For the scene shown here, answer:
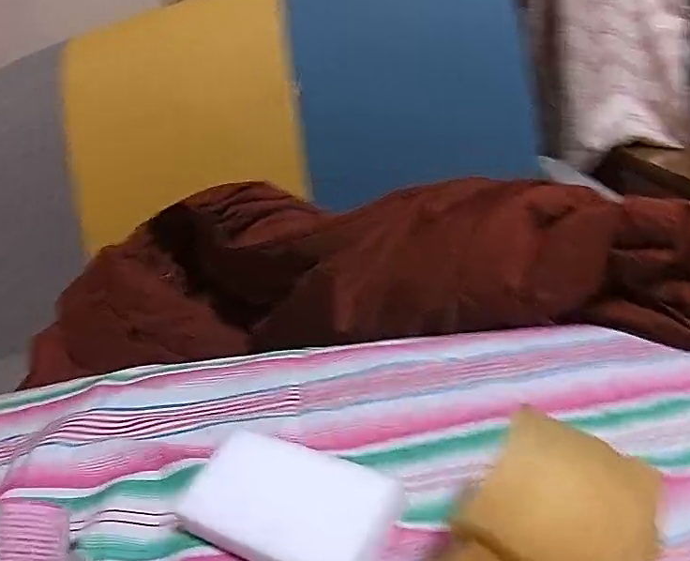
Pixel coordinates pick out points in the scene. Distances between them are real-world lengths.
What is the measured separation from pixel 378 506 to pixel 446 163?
0.72 m

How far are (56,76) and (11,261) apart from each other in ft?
1.10

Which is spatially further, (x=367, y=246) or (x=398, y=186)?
(x=398, y=186)

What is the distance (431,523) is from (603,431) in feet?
0.40

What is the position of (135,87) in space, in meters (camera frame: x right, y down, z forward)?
(-0.329, -0.331, 0.866)

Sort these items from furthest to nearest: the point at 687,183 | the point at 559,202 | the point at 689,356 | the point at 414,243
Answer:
the point at 687,183
the point at 414,243
the point at 559,202
the point at 689,356

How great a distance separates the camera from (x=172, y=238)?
0.65m

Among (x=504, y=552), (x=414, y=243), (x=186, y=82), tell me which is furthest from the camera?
(x=186, y=82)

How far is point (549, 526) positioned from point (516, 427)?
57 mm

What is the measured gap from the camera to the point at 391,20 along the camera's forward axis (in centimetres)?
86.1

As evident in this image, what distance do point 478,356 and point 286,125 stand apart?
59.7cm

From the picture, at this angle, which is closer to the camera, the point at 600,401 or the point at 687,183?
the point at 600,401

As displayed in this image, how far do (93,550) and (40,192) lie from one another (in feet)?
2.63

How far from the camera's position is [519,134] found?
0.88 meters

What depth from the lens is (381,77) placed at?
865 millimetres

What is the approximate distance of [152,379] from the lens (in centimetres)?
39.7

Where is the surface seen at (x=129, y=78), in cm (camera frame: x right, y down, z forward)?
(-33.9, -35.0, 86.5)

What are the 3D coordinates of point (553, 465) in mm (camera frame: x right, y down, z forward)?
(80, 67, 200)

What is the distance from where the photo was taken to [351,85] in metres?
0.87

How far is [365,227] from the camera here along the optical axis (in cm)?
53.1

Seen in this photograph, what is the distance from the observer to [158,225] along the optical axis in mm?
642

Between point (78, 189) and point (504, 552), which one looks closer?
point (504, 552)

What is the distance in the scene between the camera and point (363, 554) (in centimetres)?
21.9
